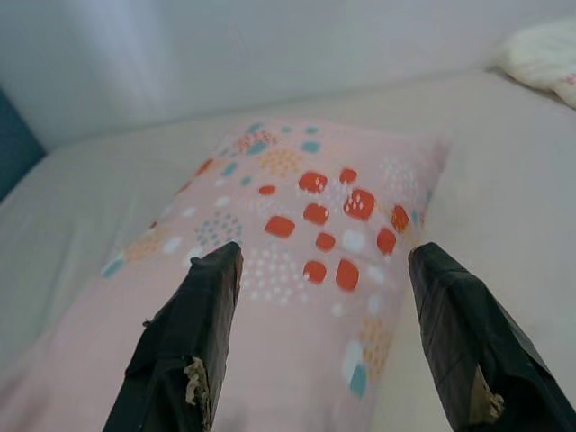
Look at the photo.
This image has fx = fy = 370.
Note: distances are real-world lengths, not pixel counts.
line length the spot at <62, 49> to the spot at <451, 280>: 42.2 inches
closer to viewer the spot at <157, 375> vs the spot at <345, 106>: The spot at <157, 375>
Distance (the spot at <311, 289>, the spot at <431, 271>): 9.2 inches
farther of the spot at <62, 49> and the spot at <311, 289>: The spot at <62, 49>
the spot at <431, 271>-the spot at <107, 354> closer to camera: The spot at <431, 271>
